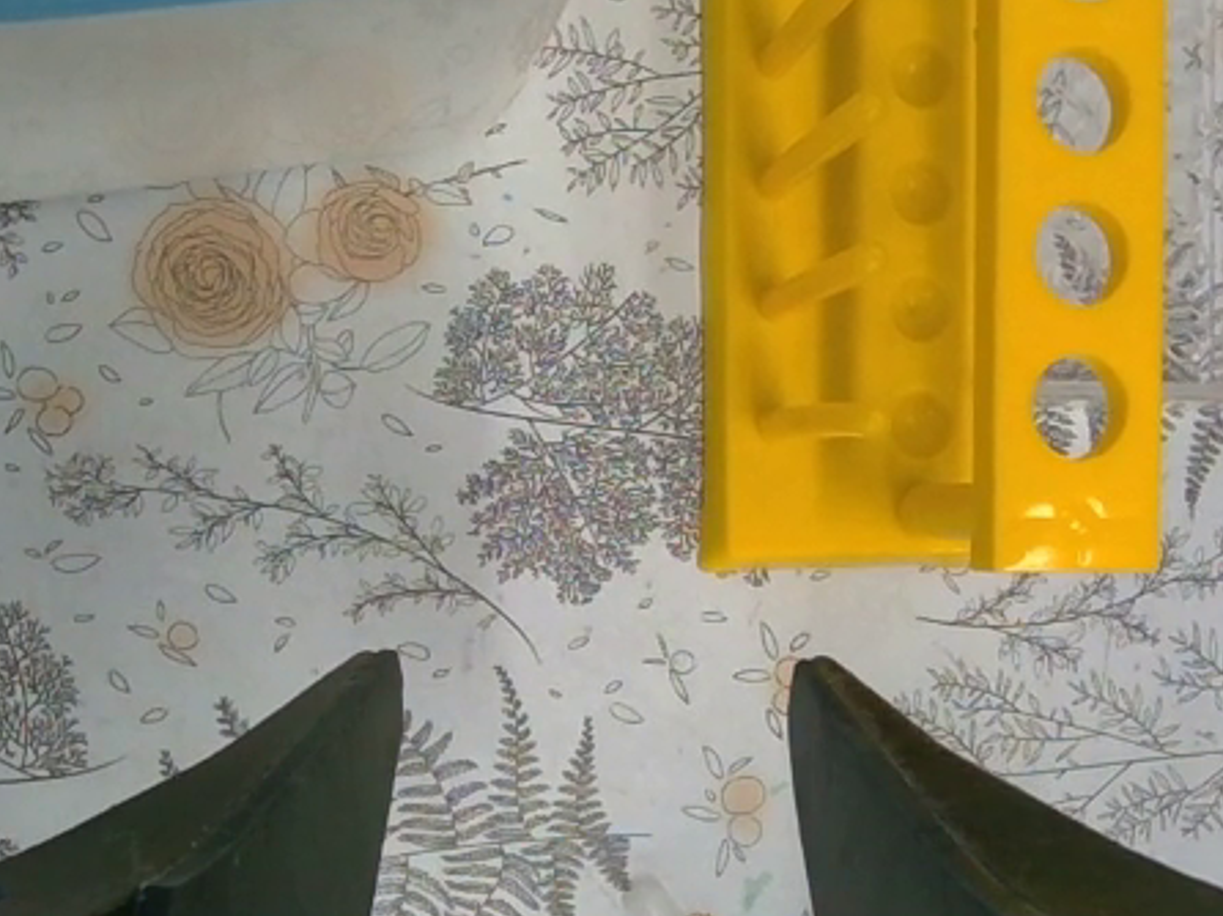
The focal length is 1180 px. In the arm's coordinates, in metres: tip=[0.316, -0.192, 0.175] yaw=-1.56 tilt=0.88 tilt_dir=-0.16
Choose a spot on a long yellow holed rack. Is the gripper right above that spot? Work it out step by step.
Long yellow holed rack: pixel (939, 215)
Where the gripper would land: (476, 595)
Gap right in the picture ~ 0.122 m
Gap up in the picture ~ 0.103 m
Picture right, in the arm's axes = (cos(yaw), sin(yaw)) = (cos(-1.56), sin(-1.56)) = (0.011, -1.000)
Picture up, in the arm's axes = (-sin(yaw), cos(yaw)) = (1.000, 0.011)
Move = gap right * picture right + gap up * picture up = 0.122 * (0.011, -1.000) + 0.103 * (1.000, 0.011) = (0.104, -0.121) m
Goal = tip + move = (0.316, -0.192) + (0.104, -0.121) = (0.420, -0.313) m
Distance to move = sqrt(0.104**2 + (-0.121)**2) = 0.160 m
Lined up (within 0.02 m)? 0.160 >= 0.02, so no
